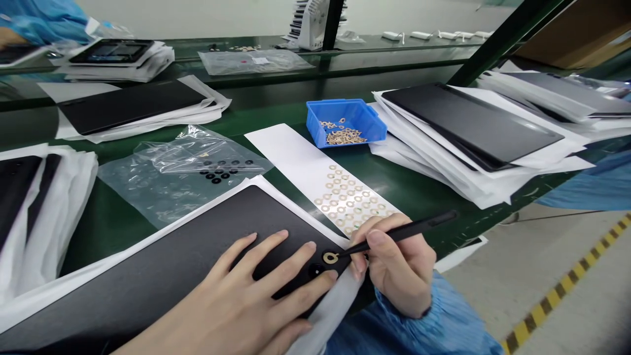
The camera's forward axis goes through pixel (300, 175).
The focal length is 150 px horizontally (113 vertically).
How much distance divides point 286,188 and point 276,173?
42mm

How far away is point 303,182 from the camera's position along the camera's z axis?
25.7 centimetres

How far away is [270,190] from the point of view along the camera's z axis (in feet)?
0.669

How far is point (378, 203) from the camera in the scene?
241 millimetres

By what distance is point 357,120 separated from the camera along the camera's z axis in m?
0.338

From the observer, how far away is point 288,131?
329mm

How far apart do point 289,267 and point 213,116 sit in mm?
410

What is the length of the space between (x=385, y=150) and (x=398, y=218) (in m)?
0.197

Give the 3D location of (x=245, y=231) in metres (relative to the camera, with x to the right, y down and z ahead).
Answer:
(-0.057, 0.077, 0.159)

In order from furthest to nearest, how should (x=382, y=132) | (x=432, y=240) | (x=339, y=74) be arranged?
(x=339, y=74) > (x=382, y=132) > (x=432, y=240)

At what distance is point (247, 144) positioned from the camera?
30.7 centimetres

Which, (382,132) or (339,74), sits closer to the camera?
(382,132)

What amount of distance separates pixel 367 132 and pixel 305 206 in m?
0.237

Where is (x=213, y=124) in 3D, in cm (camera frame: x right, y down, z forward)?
(-21.8, -17.4, 38.4)

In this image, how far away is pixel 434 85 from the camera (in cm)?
30.8

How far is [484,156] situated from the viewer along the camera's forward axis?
7.97 inches

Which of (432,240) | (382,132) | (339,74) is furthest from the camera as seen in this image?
(339,74)

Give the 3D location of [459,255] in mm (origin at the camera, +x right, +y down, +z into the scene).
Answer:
(642, 423, 617)

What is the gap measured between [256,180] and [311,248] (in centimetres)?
12.8

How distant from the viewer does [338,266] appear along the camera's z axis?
0.146 metres

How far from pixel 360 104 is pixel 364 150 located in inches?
4.89
